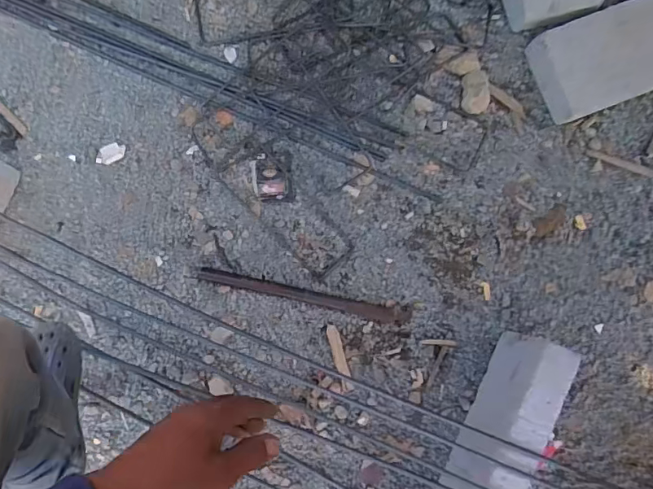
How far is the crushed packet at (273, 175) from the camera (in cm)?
112.5
